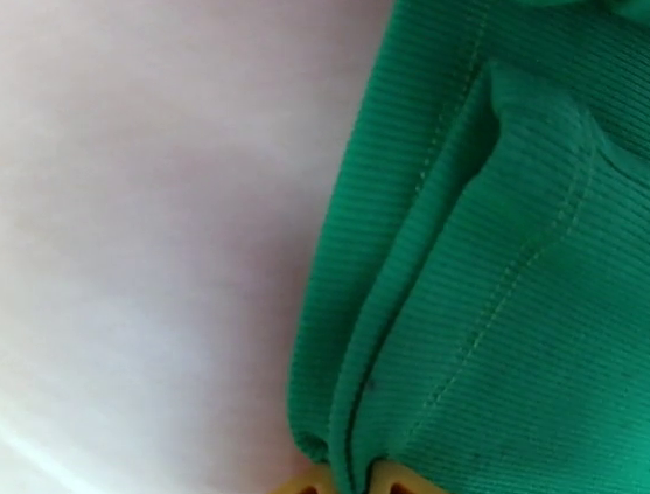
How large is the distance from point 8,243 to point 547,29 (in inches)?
4.30

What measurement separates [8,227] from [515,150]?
0.312ft

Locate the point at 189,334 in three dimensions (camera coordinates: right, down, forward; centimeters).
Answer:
(-2.5, 1.6, 8.6)

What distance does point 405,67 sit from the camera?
0.243ft

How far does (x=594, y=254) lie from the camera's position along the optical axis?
0.076 m

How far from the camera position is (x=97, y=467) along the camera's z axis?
0.093 meters

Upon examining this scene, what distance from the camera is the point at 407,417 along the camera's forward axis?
0.279 ft

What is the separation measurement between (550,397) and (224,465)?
0.066 metres

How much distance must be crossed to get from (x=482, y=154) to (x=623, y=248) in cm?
3.1

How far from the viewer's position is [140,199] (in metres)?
0.082

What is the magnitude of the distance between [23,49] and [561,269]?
10.9 centimetres

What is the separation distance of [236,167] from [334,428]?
1.91 inches

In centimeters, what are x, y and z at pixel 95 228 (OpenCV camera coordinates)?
(-4.2, -0.3, 8.3)

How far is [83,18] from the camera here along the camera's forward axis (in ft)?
0.247

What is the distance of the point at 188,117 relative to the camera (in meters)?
0.079

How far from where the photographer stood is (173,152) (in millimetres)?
80

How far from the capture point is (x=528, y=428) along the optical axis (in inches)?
3.38

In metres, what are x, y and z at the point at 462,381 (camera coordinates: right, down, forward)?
(0.024, 0.024, 0.083)
